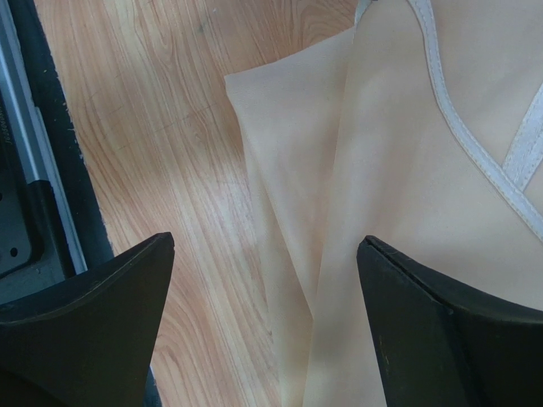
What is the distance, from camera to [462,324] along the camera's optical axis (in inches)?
2.73

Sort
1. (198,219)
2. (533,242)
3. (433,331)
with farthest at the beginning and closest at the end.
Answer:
(198,219), (533,242), (433,331)

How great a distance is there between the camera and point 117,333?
96mm

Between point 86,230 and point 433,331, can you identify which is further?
point 86,230

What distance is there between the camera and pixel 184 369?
21.3 cm

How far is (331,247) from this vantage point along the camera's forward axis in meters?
0.183

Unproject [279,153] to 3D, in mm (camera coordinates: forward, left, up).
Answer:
(200, -4, 27)

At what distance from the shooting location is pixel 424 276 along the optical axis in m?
0.098

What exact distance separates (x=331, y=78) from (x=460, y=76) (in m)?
0.064

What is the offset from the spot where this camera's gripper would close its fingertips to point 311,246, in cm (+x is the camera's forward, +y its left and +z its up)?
(4.7, -2.5, -0.6)

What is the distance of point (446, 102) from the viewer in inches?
7.18

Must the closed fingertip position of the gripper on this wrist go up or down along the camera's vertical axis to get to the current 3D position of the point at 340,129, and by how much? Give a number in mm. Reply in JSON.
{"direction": "up", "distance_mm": 55}

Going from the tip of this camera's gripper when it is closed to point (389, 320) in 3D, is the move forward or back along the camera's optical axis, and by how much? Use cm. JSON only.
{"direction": "back", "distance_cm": 4.0}

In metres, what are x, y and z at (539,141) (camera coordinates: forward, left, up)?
(0.172, -0.126, 0.029)

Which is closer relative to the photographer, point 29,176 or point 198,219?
point 198,219

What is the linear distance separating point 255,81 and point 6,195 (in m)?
0.184

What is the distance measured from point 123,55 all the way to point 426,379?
9.63 inches

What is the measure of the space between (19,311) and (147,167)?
160 millimetres

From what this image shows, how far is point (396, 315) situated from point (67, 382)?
83mm

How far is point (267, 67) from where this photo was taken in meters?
0.209

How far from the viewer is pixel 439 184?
181 millimetres

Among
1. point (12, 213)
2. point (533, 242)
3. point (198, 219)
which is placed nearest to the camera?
point (533, 242)

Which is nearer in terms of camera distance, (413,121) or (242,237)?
(413,121)

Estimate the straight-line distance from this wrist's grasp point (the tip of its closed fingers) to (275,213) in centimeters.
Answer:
5.5

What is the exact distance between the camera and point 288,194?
0.199 metres

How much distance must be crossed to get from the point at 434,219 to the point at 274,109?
10.1 centimetres

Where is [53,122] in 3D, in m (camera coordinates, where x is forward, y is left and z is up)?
(0.253, 0.154, 0.058)
